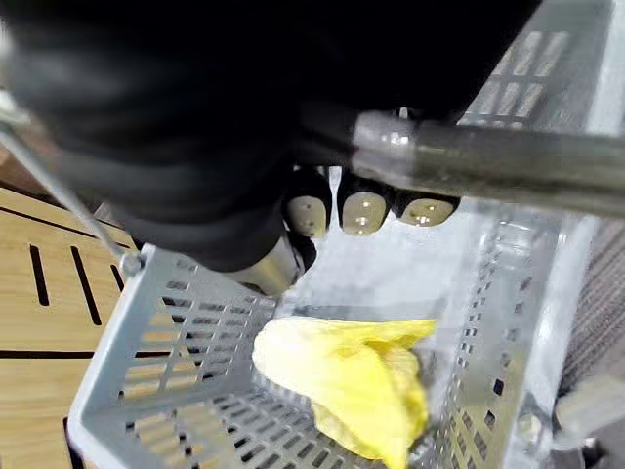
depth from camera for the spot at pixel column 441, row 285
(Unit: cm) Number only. 30.5
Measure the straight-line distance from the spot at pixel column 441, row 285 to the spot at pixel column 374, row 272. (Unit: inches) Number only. 2.9
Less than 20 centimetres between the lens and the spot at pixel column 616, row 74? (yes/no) Yes
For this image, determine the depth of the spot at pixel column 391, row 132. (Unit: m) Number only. 0.062
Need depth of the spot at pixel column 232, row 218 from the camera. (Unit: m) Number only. 0.064
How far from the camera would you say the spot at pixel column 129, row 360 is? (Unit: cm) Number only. 22.7
